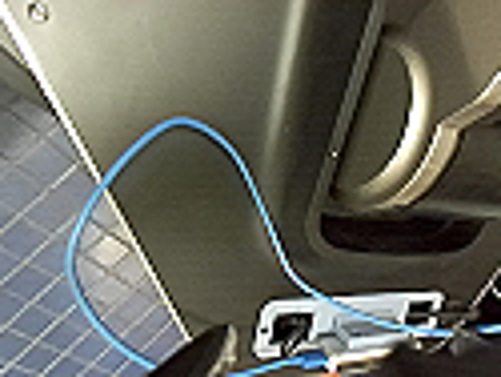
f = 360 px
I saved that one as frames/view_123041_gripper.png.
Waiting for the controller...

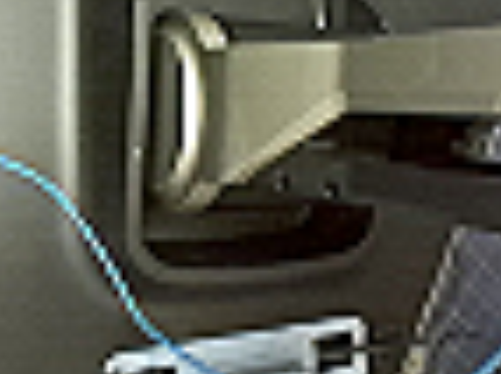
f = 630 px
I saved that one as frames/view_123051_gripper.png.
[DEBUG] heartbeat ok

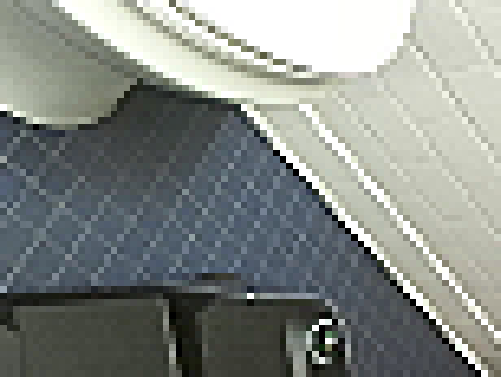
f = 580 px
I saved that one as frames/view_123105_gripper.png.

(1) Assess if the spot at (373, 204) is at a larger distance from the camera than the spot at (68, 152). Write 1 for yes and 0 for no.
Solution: 1
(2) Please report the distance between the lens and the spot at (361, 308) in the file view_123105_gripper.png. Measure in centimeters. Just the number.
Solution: 125.1
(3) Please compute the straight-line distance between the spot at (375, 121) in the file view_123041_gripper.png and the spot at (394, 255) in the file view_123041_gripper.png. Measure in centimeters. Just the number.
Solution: 13.6
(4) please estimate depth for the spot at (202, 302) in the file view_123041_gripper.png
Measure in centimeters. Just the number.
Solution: 27.6
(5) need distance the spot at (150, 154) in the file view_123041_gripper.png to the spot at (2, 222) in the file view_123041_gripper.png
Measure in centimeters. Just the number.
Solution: 42.0
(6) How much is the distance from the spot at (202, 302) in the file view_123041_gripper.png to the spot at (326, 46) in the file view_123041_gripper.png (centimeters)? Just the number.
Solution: 20.6
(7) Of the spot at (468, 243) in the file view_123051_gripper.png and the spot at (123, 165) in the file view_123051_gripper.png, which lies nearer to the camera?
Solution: spot at (123, 165) in the file view_123051_gripper.png
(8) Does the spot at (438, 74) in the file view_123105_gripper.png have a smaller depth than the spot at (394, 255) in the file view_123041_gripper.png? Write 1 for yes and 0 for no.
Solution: 0
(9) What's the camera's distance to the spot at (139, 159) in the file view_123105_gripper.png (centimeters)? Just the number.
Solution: 92.3
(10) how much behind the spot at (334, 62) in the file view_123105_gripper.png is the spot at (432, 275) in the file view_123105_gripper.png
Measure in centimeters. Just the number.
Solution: 78.0
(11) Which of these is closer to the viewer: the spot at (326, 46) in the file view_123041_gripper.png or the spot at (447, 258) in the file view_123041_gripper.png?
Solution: spot at (326, 46) in the file view_123041_gripper.png
